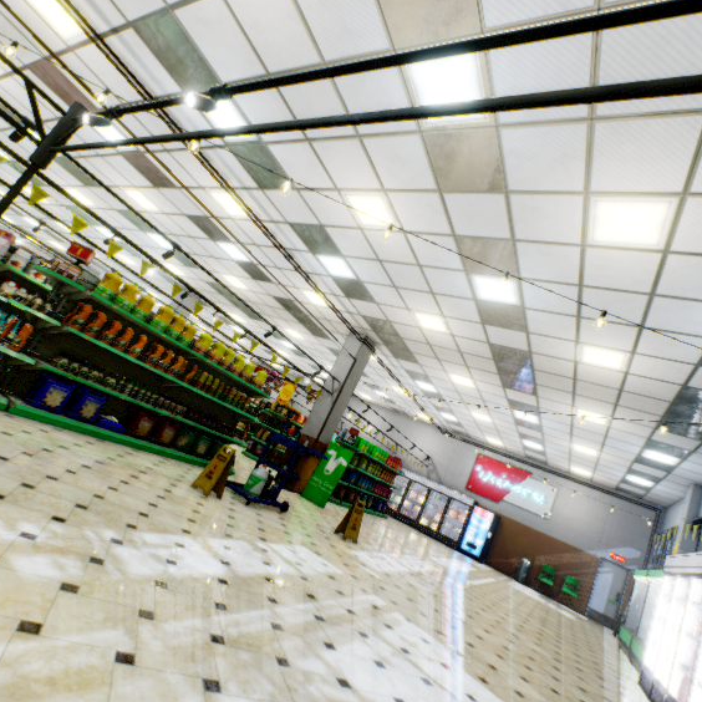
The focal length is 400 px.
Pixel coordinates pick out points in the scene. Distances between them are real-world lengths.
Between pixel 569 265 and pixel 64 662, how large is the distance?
6272mm

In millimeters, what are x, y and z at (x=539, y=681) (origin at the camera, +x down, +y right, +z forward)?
(3811, 2175, 4362)

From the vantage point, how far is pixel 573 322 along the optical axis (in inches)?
264

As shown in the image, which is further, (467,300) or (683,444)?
(683,444)

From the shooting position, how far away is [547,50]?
3383 millimetres

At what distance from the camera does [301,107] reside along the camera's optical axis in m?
5.21

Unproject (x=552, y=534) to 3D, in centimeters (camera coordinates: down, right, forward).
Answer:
(774, 846, 1614)

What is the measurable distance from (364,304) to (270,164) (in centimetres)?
426

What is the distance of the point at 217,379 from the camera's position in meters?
8.14

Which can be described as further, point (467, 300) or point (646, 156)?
point (467, 300)

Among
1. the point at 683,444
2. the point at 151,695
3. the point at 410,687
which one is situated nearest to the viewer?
the point at 151,695

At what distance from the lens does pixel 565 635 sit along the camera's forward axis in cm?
827

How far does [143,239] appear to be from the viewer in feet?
44.4

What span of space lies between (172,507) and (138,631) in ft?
8.64

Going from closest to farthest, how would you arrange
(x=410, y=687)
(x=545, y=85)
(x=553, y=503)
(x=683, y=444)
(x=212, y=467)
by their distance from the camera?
(x=410, y=687), (x=545, y=85), (x=212, y=467), (x=683, y=444), (x=553, y=503)

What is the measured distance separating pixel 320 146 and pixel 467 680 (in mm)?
6416

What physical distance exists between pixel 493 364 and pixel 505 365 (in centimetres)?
34

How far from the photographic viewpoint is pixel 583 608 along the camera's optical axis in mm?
14647

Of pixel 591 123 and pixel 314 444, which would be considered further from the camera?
pixel 314 444

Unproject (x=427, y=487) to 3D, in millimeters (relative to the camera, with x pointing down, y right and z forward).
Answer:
(6446, 3627, 18374)

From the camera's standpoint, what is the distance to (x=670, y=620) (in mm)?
6197

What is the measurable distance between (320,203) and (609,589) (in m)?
17.5

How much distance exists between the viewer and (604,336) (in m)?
6.64
